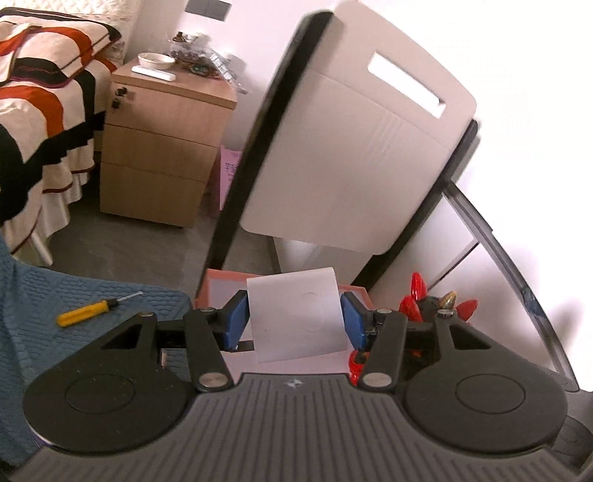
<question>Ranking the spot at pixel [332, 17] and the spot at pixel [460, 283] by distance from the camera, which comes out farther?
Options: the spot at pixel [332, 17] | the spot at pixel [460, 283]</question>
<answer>the spot at pixel [460, 283]</answer>
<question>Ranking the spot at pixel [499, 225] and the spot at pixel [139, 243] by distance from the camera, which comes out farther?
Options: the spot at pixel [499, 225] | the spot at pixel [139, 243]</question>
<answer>the spot at pixel [139, 243]</answer>
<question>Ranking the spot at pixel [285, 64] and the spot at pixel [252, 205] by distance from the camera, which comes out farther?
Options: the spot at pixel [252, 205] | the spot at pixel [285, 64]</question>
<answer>the spot at pixel [252, 205]</answer>
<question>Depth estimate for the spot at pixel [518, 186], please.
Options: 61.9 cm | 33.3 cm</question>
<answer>33.3 cm</answer>
